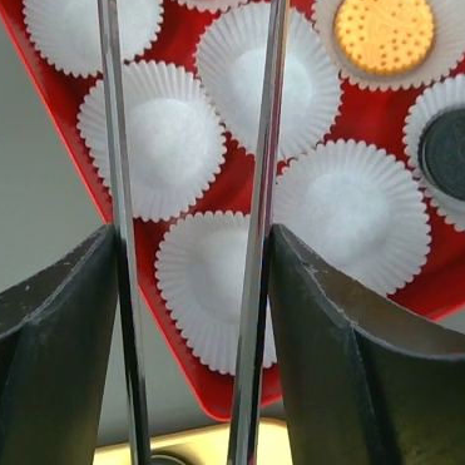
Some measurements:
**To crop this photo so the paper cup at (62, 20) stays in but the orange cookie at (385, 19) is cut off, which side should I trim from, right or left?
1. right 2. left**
1.

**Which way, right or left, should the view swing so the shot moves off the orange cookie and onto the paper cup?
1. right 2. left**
2.

